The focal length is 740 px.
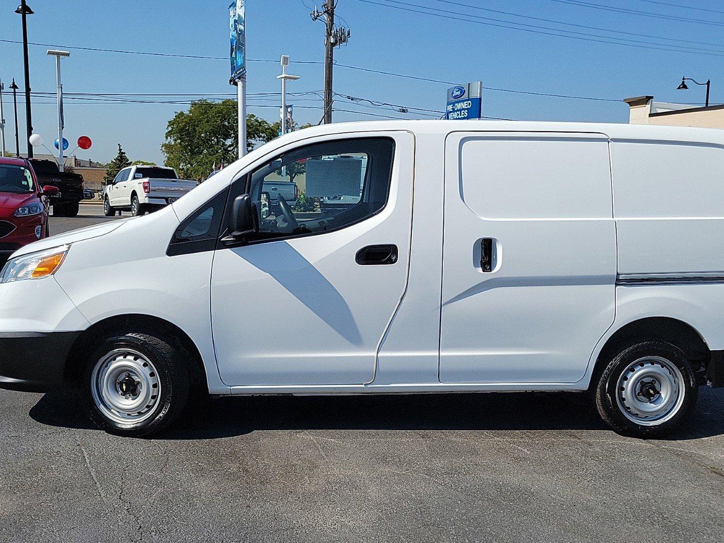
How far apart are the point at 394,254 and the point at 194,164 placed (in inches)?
2707

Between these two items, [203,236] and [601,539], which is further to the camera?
[203,236]

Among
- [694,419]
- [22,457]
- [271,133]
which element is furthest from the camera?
[271,133]

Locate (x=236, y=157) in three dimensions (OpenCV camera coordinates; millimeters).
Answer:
(-11072, -10018, 65705)

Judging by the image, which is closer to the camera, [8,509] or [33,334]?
[8,509]

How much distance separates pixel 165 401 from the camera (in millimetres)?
4501

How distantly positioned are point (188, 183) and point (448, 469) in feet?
70.9

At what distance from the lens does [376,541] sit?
3313mm

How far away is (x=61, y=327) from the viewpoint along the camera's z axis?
14.6 feet

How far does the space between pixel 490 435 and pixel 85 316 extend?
262cm

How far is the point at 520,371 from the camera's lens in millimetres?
4633

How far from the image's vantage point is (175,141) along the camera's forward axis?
71746mm

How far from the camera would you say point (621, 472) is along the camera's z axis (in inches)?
165

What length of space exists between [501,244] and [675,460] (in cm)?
166

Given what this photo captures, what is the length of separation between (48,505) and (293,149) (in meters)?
2.37

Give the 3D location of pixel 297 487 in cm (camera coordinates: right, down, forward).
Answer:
(-34, 114, 389)

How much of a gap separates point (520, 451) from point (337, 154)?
2.14m

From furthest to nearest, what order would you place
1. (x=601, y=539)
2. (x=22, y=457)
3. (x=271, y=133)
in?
(x=271, y=133) > (x=22, y=457) > (x=601, y=539)

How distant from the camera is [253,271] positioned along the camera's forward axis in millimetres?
4419

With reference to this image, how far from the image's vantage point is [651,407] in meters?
4.72

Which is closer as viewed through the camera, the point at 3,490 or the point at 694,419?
the point at 3,490

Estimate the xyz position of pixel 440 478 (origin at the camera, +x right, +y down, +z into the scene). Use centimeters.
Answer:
(43, 113, 404)

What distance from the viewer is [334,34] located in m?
25.6
